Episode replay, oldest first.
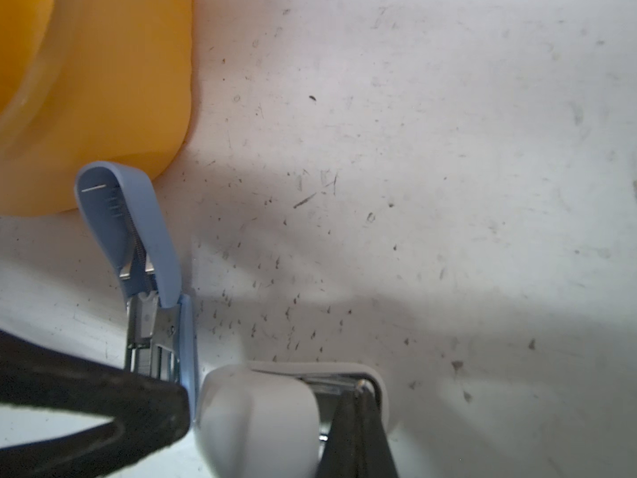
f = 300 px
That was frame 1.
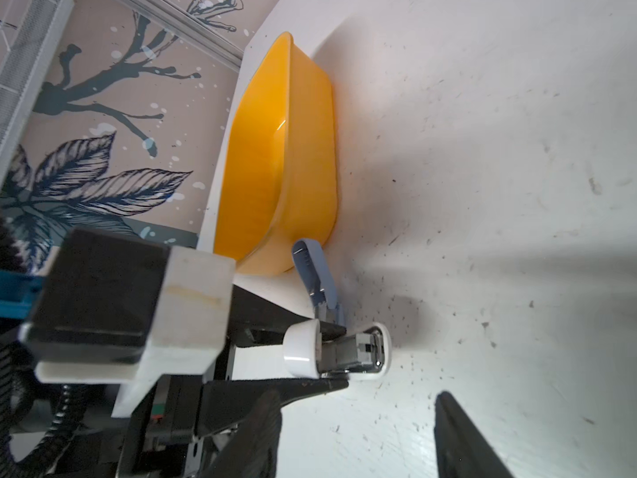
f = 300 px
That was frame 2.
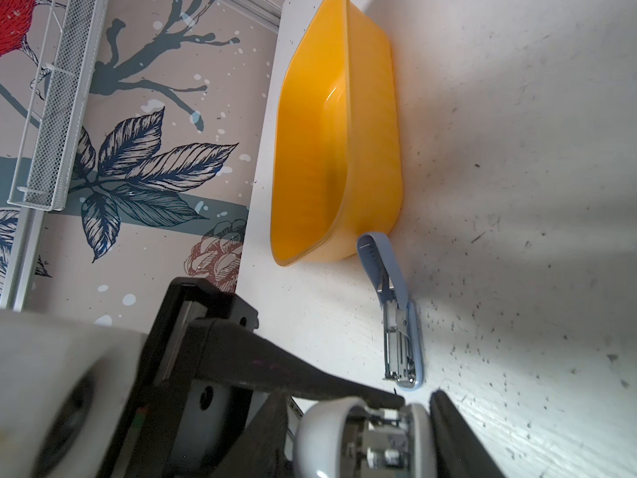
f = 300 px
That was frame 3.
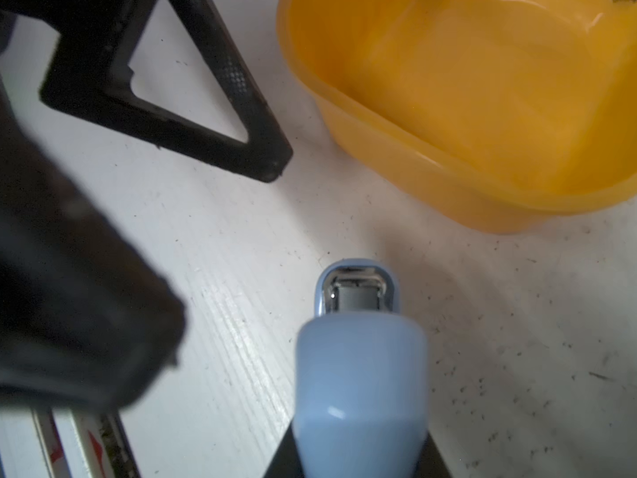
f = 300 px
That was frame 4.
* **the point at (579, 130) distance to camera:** 15 cm
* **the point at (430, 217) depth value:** 16 cm
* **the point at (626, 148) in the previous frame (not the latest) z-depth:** 12 cm
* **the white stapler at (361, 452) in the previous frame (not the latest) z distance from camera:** 8 cm
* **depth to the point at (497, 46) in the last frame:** 17 cm
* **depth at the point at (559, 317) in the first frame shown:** 9 cm
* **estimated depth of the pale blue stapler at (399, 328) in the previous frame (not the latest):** 21 cm
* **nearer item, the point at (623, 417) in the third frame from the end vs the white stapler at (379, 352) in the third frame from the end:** the point at (623, 417) in the third frame from the end
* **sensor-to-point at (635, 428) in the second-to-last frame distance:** 11 cm
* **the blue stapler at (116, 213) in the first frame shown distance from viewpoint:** 14 cm
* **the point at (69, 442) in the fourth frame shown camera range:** 17 cm
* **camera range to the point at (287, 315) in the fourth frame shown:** 16 cm
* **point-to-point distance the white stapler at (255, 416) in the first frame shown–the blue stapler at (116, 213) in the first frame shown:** 11 cm
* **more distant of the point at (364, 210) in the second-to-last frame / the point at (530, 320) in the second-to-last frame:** the point at (364, 210) in the second-to-last frame
